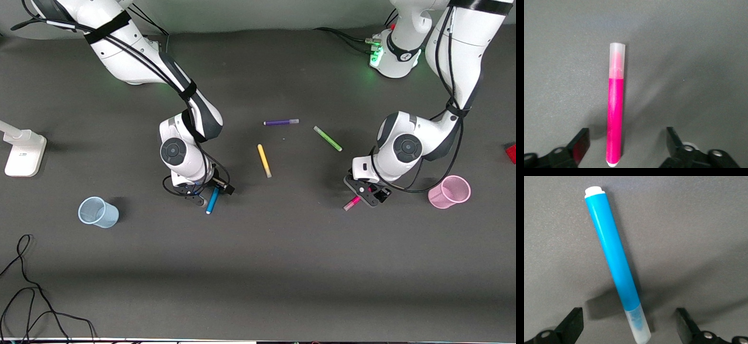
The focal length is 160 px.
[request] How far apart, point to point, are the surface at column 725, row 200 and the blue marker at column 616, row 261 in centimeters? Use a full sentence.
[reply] A string stretched from the surface at column 725, row 200 to the blue marker at column 616, row 261 would measure 9.0 cm.
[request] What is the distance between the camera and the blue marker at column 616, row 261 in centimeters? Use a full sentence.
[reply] From the viewpoint of this photo, the blue marker at column 616, row 261 is 12.4 cm away.
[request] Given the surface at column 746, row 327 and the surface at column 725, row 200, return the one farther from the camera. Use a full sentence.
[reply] Between the surface at column 746, row 327 and the surface at column 725, row 200, the object deeper in the scene is the surface at column 746, row 327.
